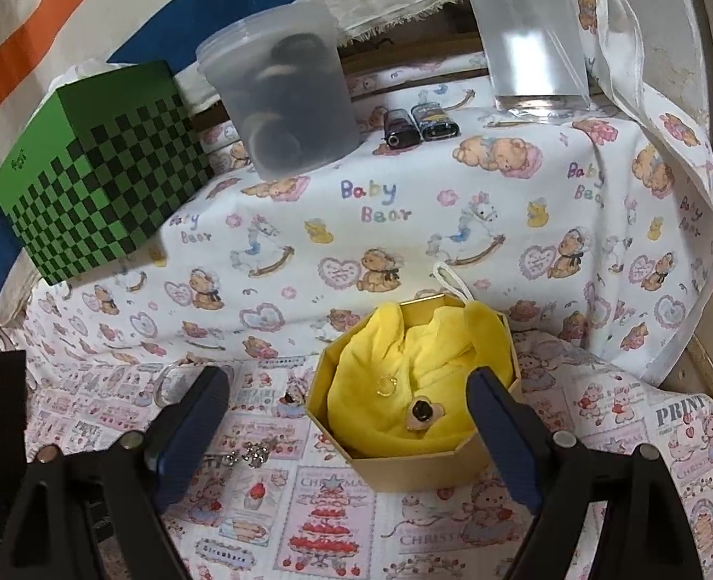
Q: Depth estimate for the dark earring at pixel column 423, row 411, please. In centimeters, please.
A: About 17.9 centimeters
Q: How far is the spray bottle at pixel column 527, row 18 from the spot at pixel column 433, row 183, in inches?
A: About 5.4 inches
